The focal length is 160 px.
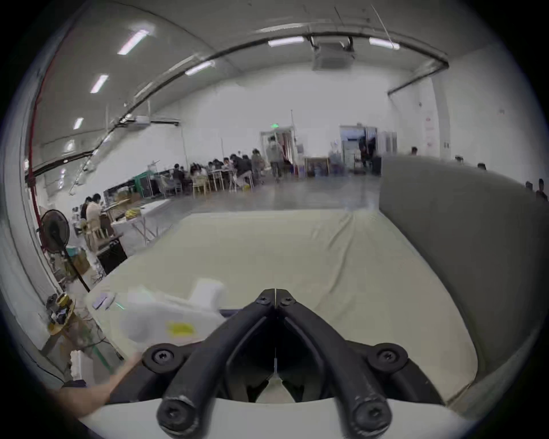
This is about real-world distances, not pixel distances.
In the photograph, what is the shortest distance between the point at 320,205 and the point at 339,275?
7.501ft

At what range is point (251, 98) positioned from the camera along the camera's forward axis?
5671 mm

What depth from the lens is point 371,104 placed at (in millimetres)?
4722

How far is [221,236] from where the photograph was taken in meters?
1.074

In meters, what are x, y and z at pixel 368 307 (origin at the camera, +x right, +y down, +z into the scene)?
(0.331, 0.308, 0.458)

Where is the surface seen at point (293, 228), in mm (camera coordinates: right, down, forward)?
(124, 56, 1053)

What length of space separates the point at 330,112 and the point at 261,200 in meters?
4.984

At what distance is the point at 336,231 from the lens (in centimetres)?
94.2

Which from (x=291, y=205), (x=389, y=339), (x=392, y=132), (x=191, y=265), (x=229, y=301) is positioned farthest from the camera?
(x=392, y=132)

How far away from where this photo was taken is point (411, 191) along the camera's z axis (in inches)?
28.01

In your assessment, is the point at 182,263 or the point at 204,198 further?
the point at 204,198

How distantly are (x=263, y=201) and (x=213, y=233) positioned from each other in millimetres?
2324

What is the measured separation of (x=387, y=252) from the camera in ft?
2.246

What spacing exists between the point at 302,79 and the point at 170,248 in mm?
7320

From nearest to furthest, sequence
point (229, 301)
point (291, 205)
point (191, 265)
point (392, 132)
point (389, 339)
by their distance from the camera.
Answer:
point (389, 339) → point (229, 301) → point (191, 265) → point (291, 205) → point (392, 132)

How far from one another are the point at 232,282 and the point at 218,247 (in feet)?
1.116

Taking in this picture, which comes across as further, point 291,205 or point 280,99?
point 280,99

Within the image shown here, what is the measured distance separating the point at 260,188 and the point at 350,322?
437.4cm

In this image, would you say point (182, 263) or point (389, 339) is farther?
point (182, 263)

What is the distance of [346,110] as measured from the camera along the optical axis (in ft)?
16.843

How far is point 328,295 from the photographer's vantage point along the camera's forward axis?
54.7cm

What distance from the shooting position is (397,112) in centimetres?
449.8

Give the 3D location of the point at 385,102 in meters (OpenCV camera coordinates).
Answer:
(4.555, -4.842, 4.492)
